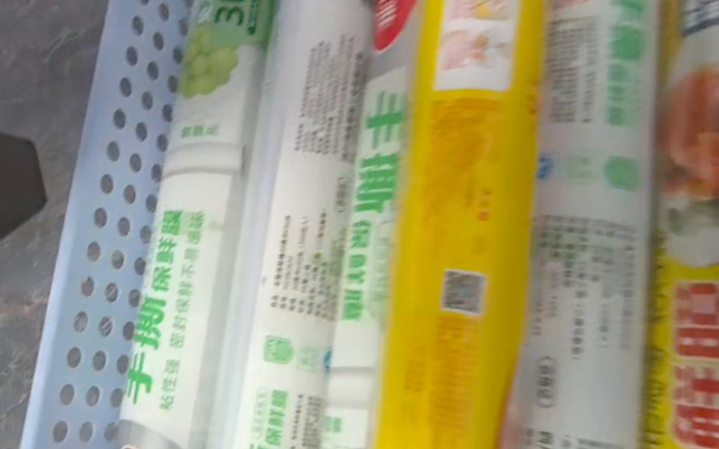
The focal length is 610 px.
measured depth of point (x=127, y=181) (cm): 27
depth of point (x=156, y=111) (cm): 28
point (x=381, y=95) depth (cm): 24
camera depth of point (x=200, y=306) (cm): 25
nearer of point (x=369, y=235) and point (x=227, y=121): point (x=369, y=235)
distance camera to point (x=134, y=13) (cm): 27
